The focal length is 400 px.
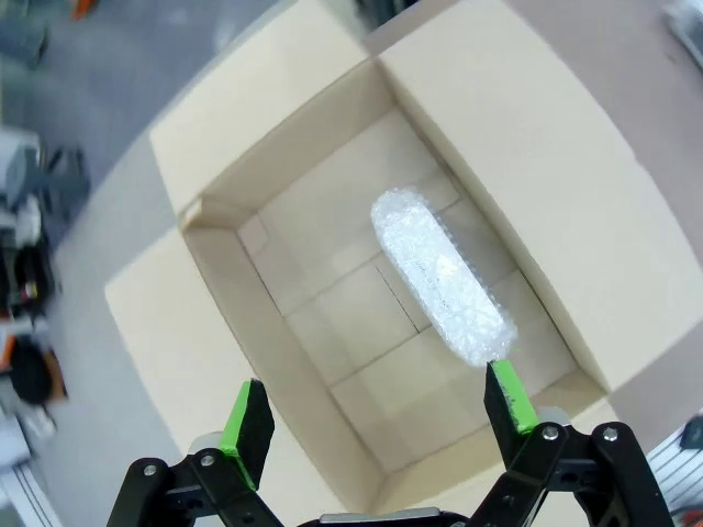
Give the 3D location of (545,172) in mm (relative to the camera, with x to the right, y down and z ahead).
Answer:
(147, -72, 270)

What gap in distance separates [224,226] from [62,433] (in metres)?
2.632

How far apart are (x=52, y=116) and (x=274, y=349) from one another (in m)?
2.722

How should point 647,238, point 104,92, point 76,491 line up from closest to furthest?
point 647,238
point 104,92
point 76,491

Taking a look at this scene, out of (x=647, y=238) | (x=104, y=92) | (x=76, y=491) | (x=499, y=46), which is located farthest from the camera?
(x=76, y=491)

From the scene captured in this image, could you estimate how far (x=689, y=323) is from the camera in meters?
0.232

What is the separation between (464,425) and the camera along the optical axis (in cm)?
39.0

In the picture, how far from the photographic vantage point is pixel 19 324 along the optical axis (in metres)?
1.787

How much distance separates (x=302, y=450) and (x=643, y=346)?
306mm

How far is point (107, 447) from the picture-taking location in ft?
6.051

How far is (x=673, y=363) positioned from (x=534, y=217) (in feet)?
0.863

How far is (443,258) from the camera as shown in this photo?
12.73 inches

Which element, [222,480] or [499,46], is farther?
[499,46]

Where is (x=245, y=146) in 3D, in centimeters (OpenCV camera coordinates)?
(-9.7, -11.4, 35.1)

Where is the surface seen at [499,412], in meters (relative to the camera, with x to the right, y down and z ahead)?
(0.048, 0.047, 0.117)

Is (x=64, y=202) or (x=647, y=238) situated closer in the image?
(x=647, y=238)

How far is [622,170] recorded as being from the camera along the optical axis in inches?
9.77

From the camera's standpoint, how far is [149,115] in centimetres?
167.7

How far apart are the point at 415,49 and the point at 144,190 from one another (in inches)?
67.94

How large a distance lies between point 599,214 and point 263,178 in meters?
0.323

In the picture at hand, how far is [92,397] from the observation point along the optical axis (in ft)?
6.096

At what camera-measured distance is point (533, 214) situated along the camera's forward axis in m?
0.275

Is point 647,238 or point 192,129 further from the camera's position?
point 192,129
